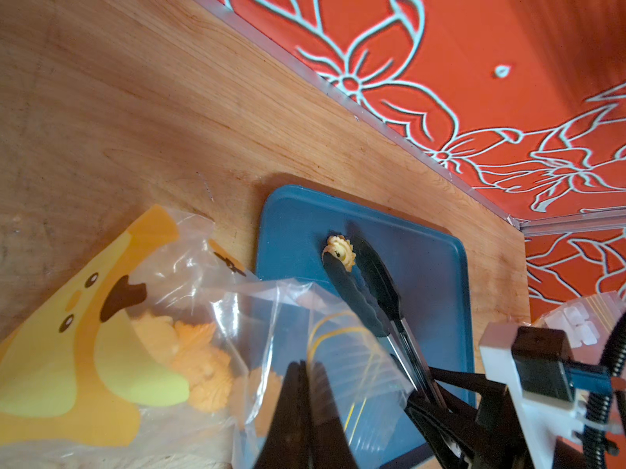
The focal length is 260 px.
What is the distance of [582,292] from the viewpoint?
0.648 metres

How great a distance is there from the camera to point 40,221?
150 mm

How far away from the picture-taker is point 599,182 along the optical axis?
1.668 feet

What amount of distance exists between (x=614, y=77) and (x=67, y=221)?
1.751ft

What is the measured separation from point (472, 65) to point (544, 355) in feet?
0.938

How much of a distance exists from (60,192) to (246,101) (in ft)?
0.507

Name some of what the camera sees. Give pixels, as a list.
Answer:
- resealable bag (63, 344)

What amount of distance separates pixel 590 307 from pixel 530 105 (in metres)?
0.342

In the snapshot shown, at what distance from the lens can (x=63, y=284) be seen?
0.504 feet

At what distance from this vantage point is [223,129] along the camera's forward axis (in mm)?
224

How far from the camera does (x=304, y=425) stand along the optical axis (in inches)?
2.74

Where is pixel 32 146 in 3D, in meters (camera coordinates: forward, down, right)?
(0.151, -0.048, -0.165)

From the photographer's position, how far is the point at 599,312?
442mm

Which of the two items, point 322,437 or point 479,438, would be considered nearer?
point 322,437

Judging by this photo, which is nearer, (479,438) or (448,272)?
(479,438)

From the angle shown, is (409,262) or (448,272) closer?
(409,262)

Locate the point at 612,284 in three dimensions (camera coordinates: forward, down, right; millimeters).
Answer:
(613, 107, 684)

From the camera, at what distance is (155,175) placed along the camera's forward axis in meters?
0.188
